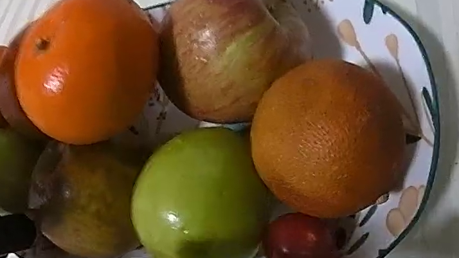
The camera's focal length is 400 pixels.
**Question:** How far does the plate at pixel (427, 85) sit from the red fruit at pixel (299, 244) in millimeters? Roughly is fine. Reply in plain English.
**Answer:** Estimated: 78 mm.

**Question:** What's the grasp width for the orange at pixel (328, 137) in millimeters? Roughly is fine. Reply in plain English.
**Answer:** That'd be about 52 mm.

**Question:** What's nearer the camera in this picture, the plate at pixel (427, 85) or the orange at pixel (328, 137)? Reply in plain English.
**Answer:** The orange is in front.

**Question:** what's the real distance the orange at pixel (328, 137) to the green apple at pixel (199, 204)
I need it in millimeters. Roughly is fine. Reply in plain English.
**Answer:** About 49 mm.

